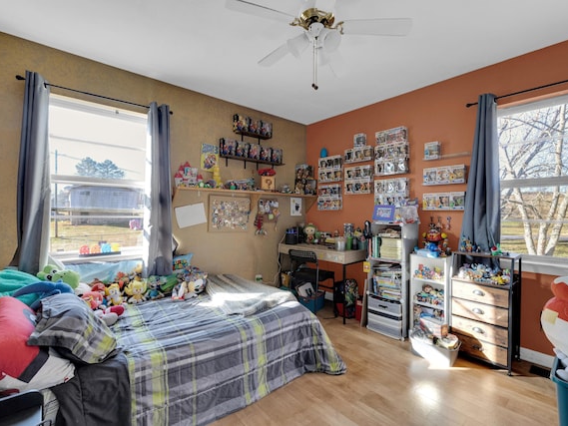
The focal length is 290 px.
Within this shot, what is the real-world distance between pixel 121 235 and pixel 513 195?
12.0 ft

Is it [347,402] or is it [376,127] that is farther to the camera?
[376,127]

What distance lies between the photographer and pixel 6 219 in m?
2.31

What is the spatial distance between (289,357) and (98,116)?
106 inches

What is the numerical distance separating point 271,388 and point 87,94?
2837 mm

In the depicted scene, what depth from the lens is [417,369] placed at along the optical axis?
2.22 metres

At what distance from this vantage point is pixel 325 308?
12.1 feet

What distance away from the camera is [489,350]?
86.5 inches

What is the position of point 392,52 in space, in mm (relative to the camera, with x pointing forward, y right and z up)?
(2324, 893, 1313)

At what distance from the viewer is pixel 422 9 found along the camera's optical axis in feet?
6.05

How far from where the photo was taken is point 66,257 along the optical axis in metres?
2.58

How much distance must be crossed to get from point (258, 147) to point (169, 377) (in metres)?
2.68

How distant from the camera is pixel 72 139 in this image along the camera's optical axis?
8.54 feet

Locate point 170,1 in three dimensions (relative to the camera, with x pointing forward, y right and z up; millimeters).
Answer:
(1849, -715, 1337)

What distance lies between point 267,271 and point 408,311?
1776mm

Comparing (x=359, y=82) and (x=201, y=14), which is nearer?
(x=201, y=14)

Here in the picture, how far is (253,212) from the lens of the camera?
3.68 meters

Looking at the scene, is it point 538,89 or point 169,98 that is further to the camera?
point 169,98

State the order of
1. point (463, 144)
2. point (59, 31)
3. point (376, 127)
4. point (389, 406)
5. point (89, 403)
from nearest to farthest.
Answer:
point (89, 403), point (389, 406), point (59, 31), point (463, 144), point (376, 127)

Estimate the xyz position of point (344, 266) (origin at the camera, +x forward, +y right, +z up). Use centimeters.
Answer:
(319, 69, -60)

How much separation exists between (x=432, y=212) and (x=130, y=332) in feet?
9.25

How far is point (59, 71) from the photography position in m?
2.48

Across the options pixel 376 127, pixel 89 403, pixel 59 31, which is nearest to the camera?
pixel 89 403
